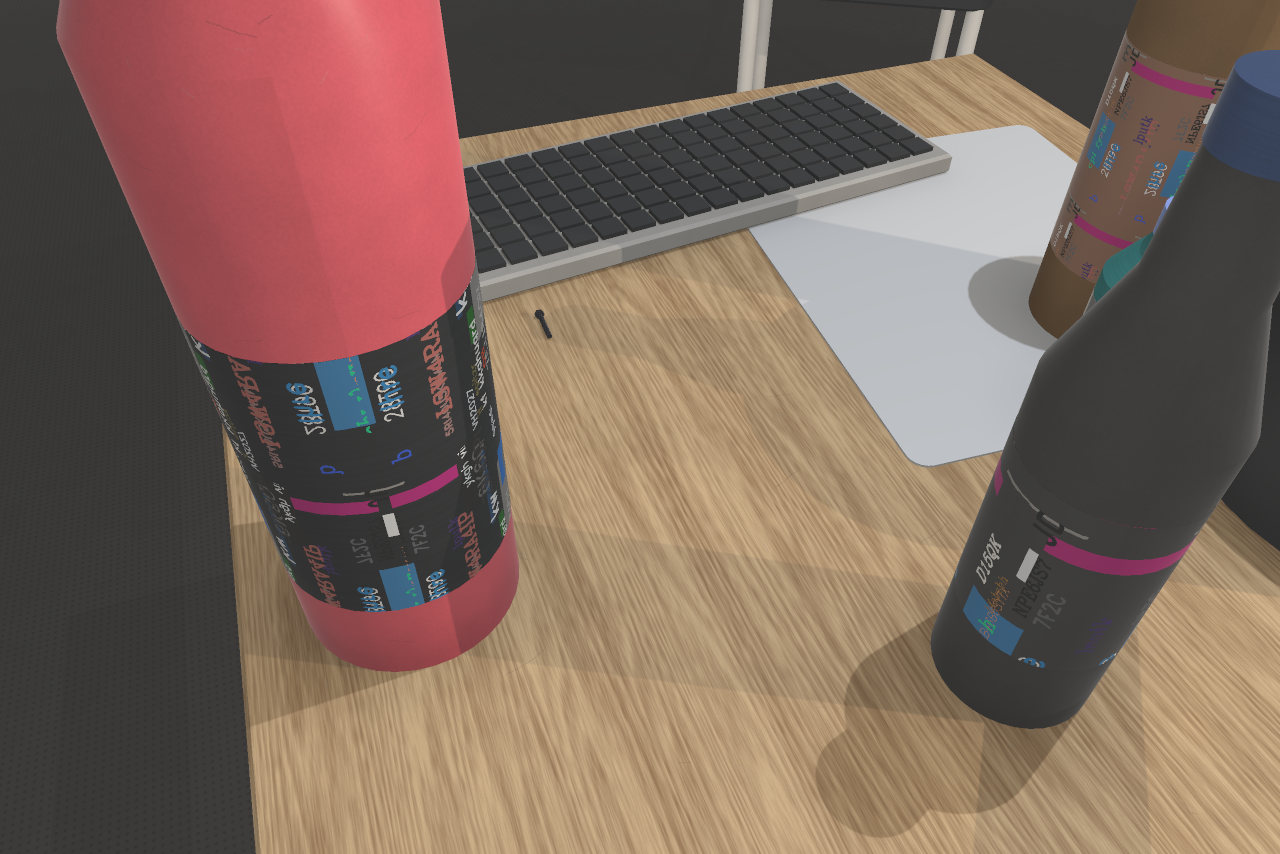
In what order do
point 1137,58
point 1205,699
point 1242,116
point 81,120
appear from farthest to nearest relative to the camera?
point 81,120 → point 1137,58 → point 1205,699 → point 1242,116

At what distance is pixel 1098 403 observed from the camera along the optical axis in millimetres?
248

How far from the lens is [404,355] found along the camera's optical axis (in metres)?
0.259

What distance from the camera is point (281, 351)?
24.5 cm

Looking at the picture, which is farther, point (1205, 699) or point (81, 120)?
point (81, 120)

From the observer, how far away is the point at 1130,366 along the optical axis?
24.1 centimetres

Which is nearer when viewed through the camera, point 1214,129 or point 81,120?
point 1214,129

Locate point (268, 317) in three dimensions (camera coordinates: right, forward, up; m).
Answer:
(-0.095, 0.237, 0.028)

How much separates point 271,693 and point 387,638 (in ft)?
0.172

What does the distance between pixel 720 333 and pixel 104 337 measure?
1480 millimetres

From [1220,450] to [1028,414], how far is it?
5.0cm

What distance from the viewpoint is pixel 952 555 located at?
15.66 inches

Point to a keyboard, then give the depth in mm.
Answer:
(682, 183), 585 mm

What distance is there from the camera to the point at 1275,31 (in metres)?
0.372

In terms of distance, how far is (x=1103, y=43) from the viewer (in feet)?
8.360

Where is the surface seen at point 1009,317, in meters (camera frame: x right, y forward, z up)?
(0.205, 0.515, 0.061)

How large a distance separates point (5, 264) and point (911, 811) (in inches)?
78.79

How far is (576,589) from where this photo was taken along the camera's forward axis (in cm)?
38.4
